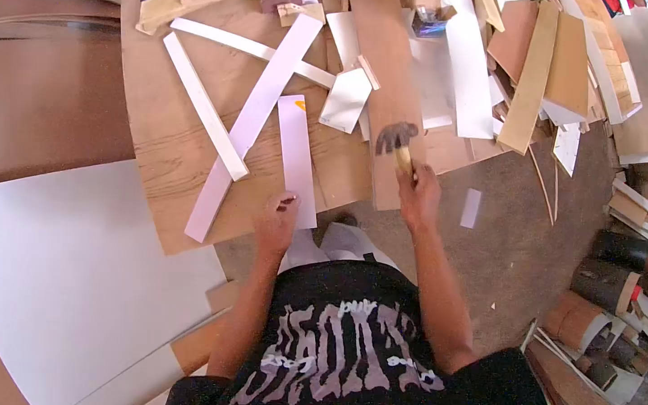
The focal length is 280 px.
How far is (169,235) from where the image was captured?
62.5 centimetres

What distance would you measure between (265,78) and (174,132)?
26.6 centimetres

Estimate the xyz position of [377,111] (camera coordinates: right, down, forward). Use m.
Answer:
(0.121, -0.203, 0.587)

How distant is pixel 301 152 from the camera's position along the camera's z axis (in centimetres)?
61.4

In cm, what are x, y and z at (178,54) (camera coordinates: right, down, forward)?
(-35.4, -36.9, 54.5)

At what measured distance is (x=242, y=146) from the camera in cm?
58.6

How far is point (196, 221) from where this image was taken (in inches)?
23.57

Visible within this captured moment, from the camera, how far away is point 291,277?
1.738ft

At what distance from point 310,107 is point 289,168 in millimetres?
151

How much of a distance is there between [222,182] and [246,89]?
8.80 inches

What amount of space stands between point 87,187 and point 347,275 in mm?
1126

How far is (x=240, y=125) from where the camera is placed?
57.5 cm

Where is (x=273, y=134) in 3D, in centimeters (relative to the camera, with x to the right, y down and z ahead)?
(-11.4, -15.7, 61.6)

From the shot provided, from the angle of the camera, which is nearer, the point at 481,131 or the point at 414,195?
the point at 414,195

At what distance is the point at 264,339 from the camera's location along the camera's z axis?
0.403 meters

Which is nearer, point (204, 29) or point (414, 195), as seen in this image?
point (414, 195)

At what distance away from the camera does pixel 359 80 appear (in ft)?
1.808

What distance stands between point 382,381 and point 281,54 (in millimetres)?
634

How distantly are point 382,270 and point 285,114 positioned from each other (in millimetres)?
402

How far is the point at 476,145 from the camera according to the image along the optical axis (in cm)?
67.0
